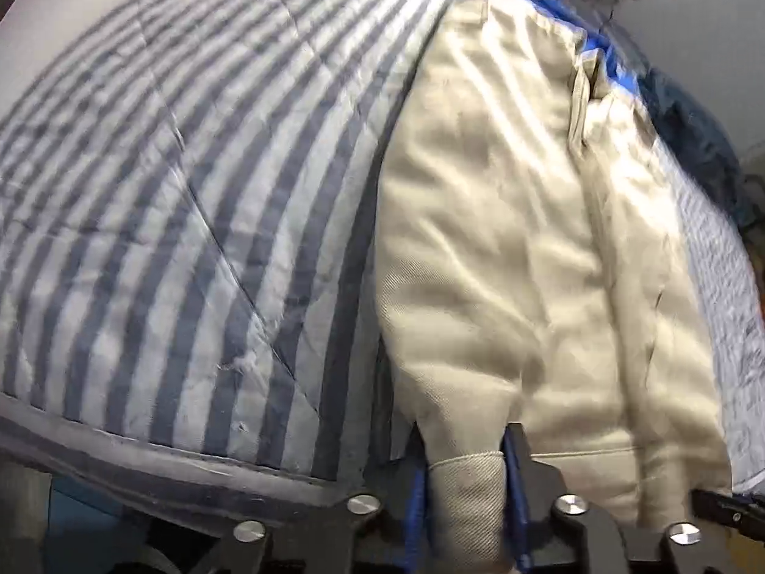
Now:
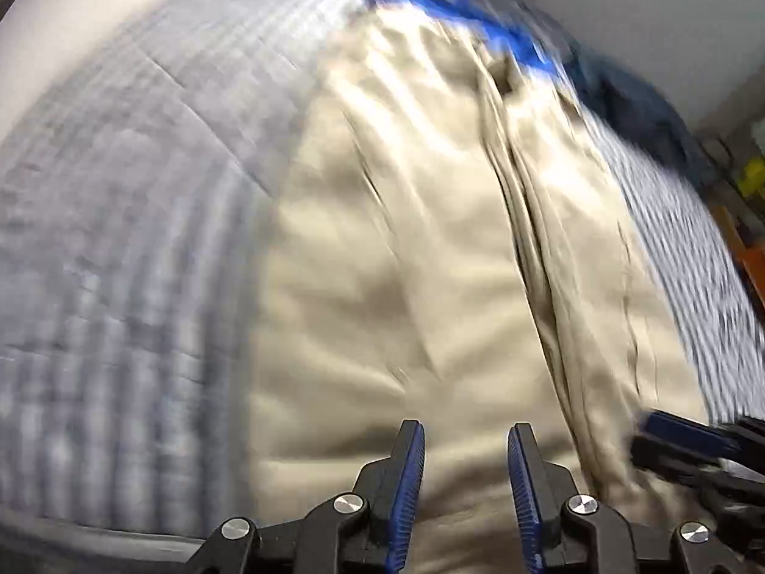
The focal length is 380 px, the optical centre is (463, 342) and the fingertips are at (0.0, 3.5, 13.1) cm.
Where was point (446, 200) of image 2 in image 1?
[541, 182]
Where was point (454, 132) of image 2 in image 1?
[548, 121]
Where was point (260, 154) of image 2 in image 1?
[369, 95]
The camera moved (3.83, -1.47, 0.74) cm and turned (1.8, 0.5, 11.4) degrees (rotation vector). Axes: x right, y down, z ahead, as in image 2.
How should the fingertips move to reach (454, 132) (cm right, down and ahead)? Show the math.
Match in image 1: (548, 121)
Lens distortion: too large to triangulate
Depth ≈ 26.4 cm
Right of the camera ≈ -0.7 cm
Down from the camera ≈ -16.4 cm
From the fingertips = (right, down, depth) − fingertips = (-0.7, -16.4, 26.4) − (0.0, 3.5, 13.1) = (-0.7, -19.9, 13.3) cm
Between the fingers? no
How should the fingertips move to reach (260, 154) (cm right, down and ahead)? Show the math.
Match in image 1: (369, 95)
Lens distortion: too large to triangulate
Depth ≈ 19.0 cm
Right of the camera ≈ -12.6 cm
Down from the camera ≈ -11.7 cm
From the fingertips = (right, down, depth) − fingertips = (-12.6, -11.7, 19.0) − (0.0, 3.5, 13.1) = (-12.6, -15.2, 5.9) cm
Between the fingers? no
